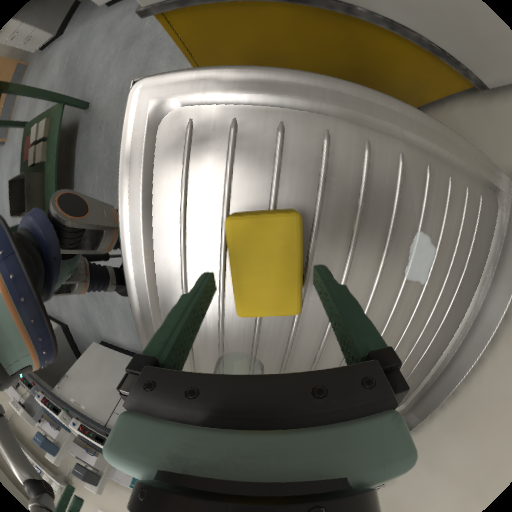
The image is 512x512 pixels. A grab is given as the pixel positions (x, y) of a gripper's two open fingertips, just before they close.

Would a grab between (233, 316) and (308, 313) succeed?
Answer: No

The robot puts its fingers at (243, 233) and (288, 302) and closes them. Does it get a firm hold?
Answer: No

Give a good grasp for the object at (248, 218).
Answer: [[223, 262], [309, 257]]

